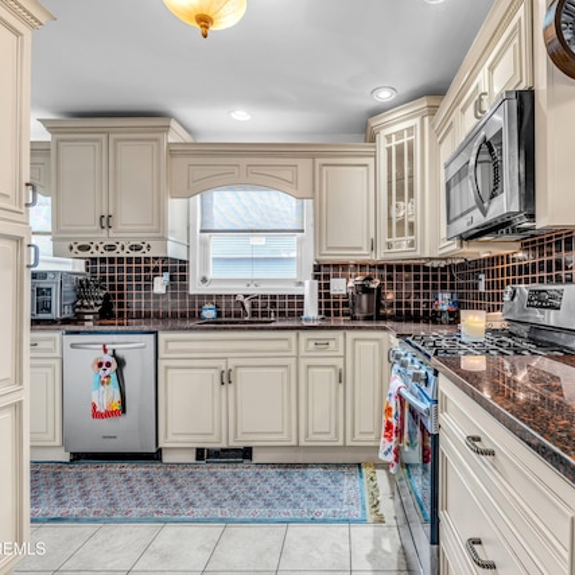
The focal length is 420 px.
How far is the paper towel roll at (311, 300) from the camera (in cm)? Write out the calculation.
Opposite edges: (310, 279), (310, 320)
Real size ~ 30.9 cm
Apparent size = 320 - 279 = 41 px
Distance = focal length * real size / apparent size = 420 * 30.9 / 41 = 316.5 cm
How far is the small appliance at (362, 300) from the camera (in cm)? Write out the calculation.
Opposite edges: (365, 276), (364, 320)
Real size ~ 33.0 cm
Apparent size = sqrt((365 - 364)**2 + (320 - 276)**2) = 44 px
Distance = focal length * real size / apparent size = 420 * 33.0 / 44 = 315.0 cm
